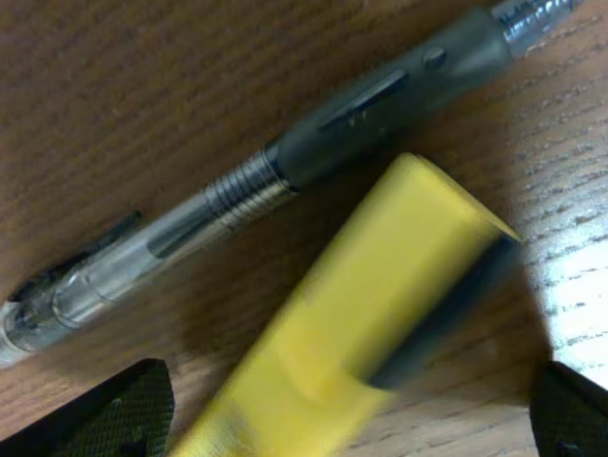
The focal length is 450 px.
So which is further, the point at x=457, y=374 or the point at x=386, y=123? point at x=457, y=374
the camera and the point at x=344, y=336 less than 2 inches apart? No.
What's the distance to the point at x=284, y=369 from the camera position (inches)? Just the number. 3.2
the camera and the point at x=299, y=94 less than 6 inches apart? Yes.
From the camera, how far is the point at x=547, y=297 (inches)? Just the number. 3.4
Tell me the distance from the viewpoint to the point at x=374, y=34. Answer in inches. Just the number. 3.0
